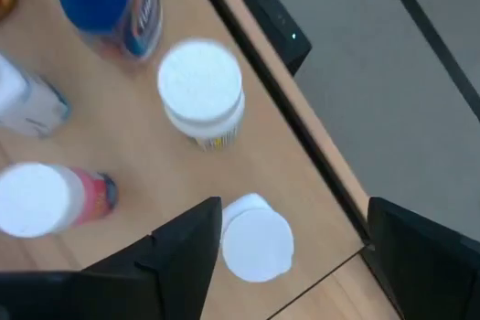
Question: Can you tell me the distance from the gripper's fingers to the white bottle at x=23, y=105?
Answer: 18.8 cm.

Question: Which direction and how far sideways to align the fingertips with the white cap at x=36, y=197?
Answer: Left: 13.1 cm.

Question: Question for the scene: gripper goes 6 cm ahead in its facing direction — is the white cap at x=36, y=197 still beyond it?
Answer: No.

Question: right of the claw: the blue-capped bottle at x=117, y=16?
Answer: No.

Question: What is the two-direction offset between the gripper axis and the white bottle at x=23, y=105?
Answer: Left: 16.5 cm / up: 2.1 cm.

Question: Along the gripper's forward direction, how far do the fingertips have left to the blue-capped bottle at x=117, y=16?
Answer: 9.7 cm.

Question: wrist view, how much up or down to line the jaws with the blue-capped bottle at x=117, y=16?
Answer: Up: 7.2 cm.

